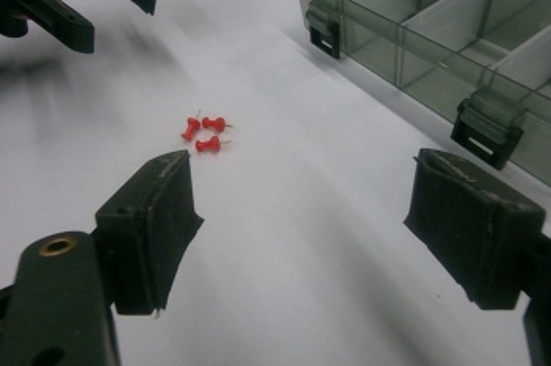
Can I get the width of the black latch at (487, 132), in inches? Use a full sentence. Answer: The black latch at (487, 132) measures 1.1 inches across.
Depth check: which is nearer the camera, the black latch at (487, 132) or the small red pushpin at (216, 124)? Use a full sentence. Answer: Between the small red pushpin at (216, 124) and the black latch at (487, 132), the nearer to the camera turns out to be the black latch.
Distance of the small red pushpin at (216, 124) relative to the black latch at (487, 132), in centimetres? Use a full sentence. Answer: The 3D distance between the black latch at (487, 132) and the small red pushpin at (216, 124) comes to 14.2 centimetres.
